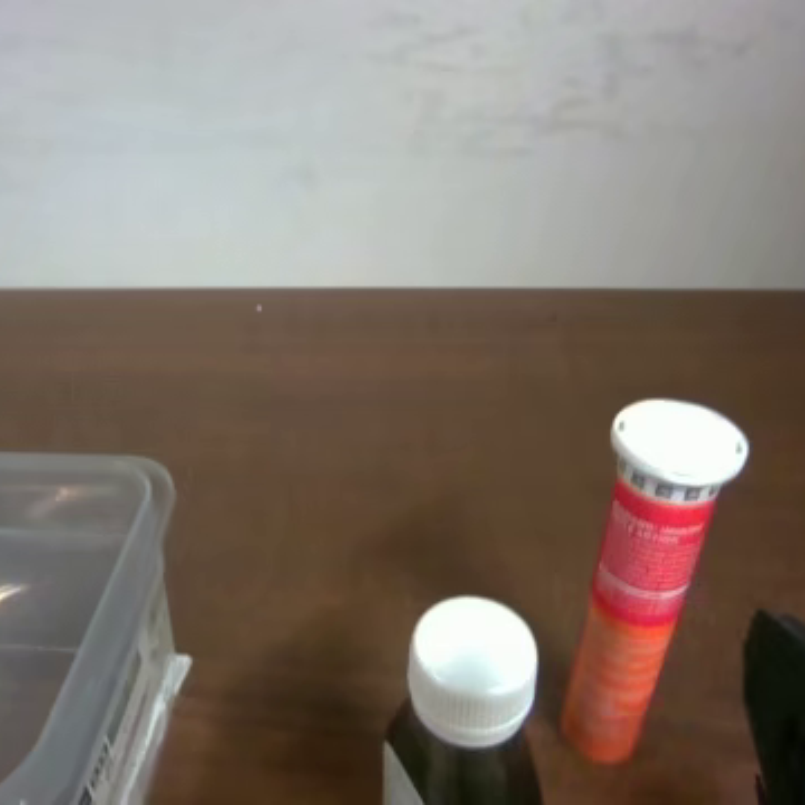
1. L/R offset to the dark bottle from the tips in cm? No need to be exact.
3cm to the right.
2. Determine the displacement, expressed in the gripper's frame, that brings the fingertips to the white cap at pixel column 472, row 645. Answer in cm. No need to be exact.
Move 3cm to the right, 5cm down and 5cm forward.
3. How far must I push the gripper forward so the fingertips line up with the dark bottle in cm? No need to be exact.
4cm or so.
